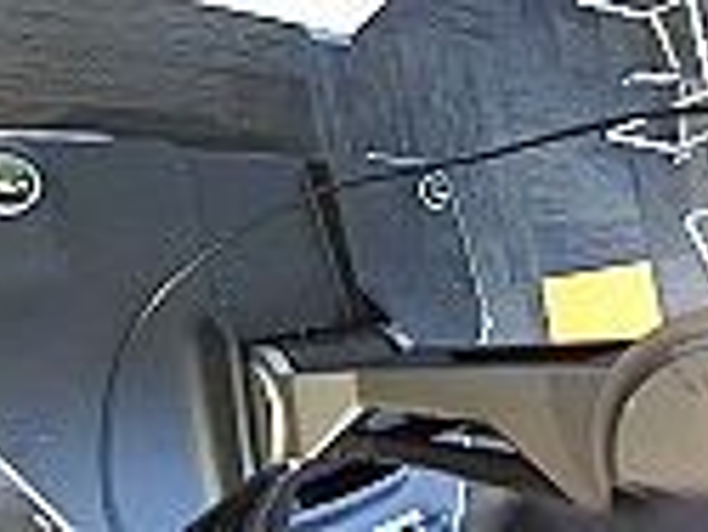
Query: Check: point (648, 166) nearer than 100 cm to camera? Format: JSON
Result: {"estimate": false}
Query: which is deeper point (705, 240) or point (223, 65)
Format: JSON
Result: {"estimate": "point (705, 240)"}
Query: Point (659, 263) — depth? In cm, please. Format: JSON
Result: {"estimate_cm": 177.1}
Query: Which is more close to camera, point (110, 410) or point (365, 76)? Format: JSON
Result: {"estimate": "point (110, 410)"}
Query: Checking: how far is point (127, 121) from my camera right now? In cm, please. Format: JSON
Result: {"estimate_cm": 81.4}
